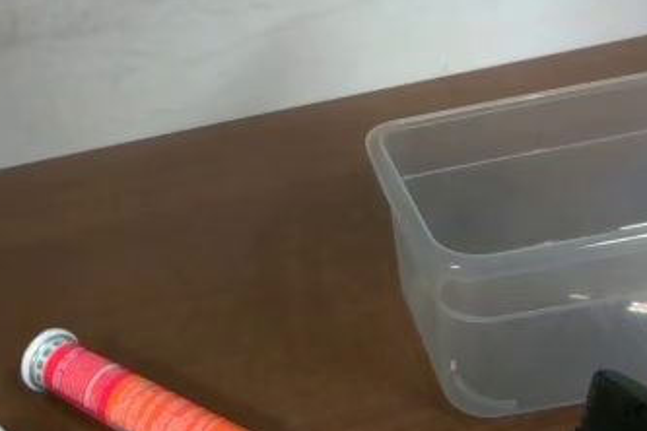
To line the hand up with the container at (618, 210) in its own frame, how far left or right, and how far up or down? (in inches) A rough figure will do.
Right by 8 in and down by 4 in
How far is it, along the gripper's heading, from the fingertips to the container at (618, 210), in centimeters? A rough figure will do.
26 cm
